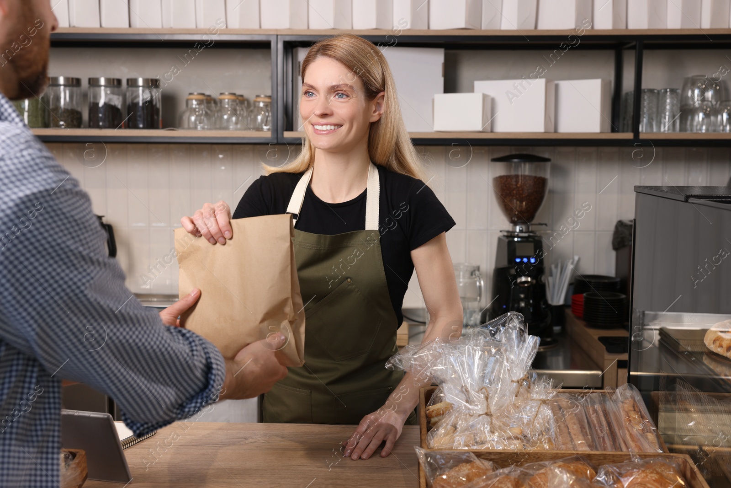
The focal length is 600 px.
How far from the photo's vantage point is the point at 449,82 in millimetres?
2576

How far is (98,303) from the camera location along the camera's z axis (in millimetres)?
589

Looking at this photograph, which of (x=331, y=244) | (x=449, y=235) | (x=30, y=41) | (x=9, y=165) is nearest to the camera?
(x=9, y=165)

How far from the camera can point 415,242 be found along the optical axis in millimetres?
1460

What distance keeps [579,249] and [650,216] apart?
1.75m

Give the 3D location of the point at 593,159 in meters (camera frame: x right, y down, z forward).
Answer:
(0.99, -0.37, 2.61)

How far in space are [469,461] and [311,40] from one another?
1874 mm

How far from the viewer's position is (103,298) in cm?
60

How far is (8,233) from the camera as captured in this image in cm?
52

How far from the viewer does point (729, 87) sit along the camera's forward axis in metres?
2.54

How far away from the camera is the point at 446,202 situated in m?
2.67

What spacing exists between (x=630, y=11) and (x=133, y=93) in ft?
6.48

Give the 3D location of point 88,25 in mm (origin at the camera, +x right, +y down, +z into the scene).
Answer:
(-1082, -852, 2340)

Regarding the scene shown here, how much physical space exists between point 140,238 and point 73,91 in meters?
0.67

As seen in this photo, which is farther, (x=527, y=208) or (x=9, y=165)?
(x=527, y=208)

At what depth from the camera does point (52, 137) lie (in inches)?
92.3

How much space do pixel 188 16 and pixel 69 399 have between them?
152cm

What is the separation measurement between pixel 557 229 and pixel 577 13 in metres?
0.89

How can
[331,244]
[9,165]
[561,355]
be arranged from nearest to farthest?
[9,165] < [331,244] < [561,355]

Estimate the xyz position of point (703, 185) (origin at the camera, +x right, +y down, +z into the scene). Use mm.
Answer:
(1520, -265, 2691)

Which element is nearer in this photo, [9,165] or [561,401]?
[9,165]

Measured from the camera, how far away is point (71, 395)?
7.28 ft

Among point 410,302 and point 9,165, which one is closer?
point 9,165
